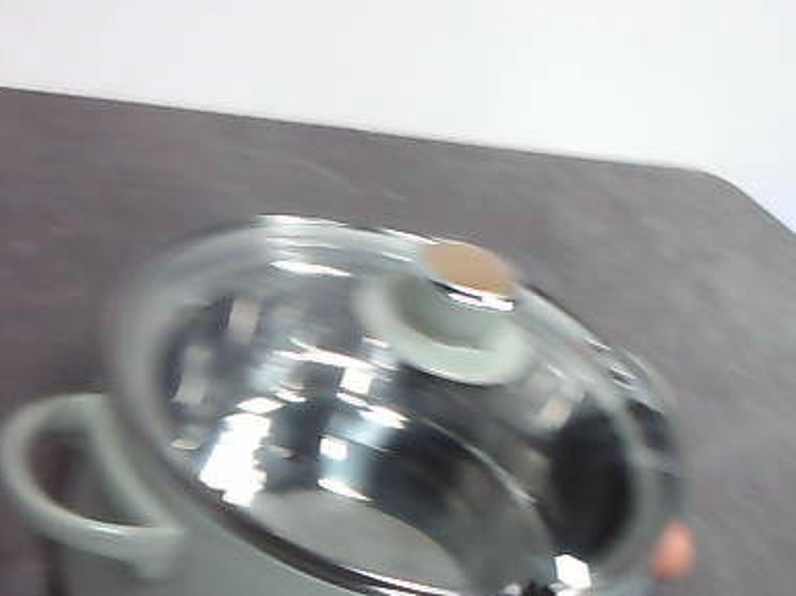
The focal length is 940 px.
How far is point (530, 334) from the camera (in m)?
0.451
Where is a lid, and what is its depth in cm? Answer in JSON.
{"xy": [402, 423], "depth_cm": 46.4}
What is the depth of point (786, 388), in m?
0.831
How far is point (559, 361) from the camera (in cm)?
44.9
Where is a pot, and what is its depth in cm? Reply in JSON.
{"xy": [352, 437], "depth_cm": 47.0}
